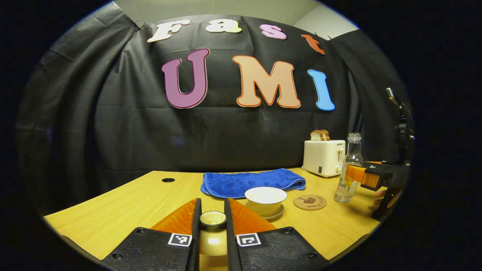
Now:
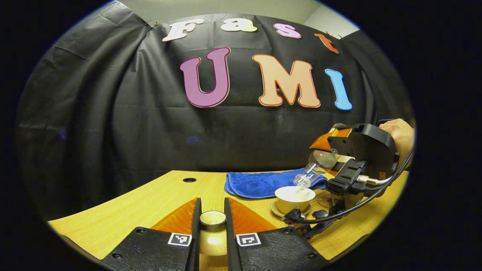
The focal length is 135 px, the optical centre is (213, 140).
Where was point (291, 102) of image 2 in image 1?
[270, 103]
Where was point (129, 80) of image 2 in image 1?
[112, 81]
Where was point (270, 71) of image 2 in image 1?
[249, 72]
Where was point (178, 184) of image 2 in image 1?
[157, 184]
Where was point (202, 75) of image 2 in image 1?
[182, 76]
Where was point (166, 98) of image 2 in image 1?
[147, 99]
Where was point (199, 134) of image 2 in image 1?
[178, 135]
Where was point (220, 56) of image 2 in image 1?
[200, 58]
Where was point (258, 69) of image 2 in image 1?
[237, 70]
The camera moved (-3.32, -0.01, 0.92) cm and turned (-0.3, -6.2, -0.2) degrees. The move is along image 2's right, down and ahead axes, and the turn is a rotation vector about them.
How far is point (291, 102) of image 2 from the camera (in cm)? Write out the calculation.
In image 1: (270, 103)
Lens distortion: too large to triangulate
Depth by eye ≈ 52.0 cm
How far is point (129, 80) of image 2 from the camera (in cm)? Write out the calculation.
In image 1: (112, 81)
Lens distortion: too large to triangulate
Depth by eye ≈ 51.3 cm
